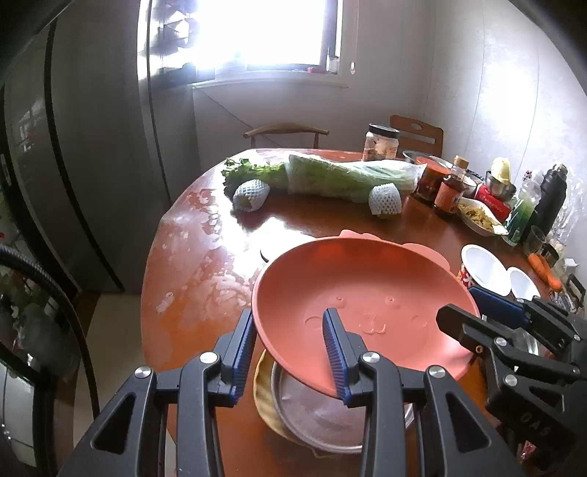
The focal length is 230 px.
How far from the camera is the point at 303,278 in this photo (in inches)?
6.10

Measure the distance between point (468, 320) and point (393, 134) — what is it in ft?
1.911

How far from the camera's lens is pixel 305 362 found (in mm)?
108

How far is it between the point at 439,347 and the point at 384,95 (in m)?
1.552

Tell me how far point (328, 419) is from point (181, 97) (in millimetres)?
1232

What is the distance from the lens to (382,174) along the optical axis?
0.409 meters

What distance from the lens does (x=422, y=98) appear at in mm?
1086

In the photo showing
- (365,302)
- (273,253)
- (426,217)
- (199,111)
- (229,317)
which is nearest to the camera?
(365,302)

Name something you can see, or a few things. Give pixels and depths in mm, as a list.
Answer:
- table (191, 264): 299 mm
- steel dish (319, 415): 156 mm
- yellow plate (262, 385): 171 mm

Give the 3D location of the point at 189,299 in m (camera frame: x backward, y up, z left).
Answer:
(-0.257, -0.053, 0.126)

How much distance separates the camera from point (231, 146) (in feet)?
4.038

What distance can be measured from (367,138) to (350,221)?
1.081 feet

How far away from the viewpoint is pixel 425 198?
47.2 cm

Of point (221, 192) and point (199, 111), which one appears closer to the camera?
point (221, 192)

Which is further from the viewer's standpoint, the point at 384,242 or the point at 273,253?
the point at 273,253

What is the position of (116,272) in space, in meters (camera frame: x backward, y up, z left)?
(-0.951, -0.083, 0.945)

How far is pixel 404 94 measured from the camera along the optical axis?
3.522ft

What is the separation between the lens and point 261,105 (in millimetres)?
1090
